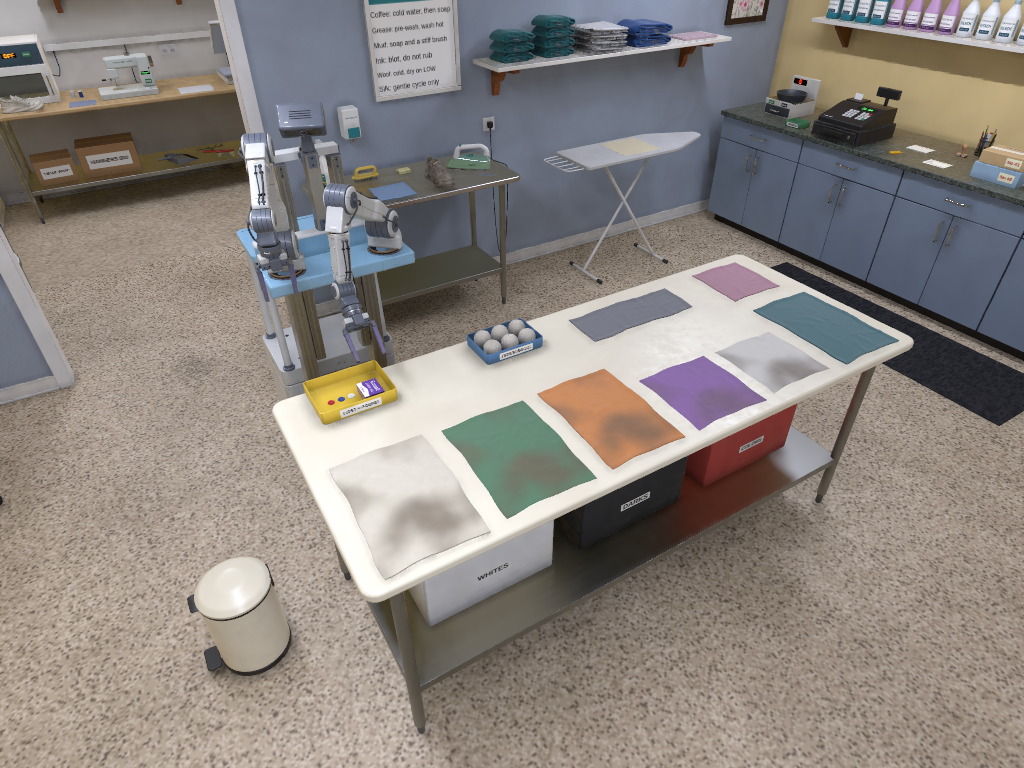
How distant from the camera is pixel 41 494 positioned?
10.185 ft

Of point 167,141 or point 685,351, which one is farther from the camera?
point 167,141

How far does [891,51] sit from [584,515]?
14.170ft

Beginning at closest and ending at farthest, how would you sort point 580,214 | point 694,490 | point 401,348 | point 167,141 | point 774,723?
point 774,723
point 694,490
point 401,348
point 580,214
point 167,141

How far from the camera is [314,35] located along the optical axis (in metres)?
3.541

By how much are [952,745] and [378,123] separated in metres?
3.995

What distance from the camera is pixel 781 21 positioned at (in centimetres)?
519.7

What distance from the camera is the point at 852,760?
2120mm

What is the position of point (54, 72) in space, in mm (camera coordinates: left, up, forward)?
(4025, 2740, 5771)

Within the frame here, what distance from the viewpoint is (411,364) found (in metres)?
2.366

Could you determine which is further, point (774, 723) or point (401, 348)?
point (401, 348)

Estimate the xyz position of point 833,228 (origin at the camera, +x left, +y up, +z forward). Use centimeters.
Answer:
(-227.8, 110.2, 464.7)

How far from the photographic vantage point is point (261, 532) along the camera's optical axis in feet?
9.535

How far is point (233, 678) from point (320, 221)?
1681 mm

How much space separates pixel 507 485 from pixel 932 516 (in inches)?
86.84

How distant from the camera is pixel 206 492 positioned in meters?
3.106

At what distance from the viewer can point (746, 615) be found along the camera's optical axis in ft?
8.367

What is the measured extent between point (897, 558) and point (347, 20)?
380.3 centimetres

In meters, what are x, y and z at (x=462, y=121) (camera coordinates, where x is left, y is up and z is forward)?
(0.319, 1.694, 4.234)

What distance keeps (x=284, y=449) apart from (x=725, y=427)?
224.1 cm

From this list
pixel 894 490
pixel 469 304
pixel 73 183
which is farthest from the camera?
pixel 73 183

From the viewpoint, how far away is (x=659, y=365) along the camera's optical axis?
234.8 cm

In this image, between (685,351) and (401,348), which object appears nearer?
(685,351)
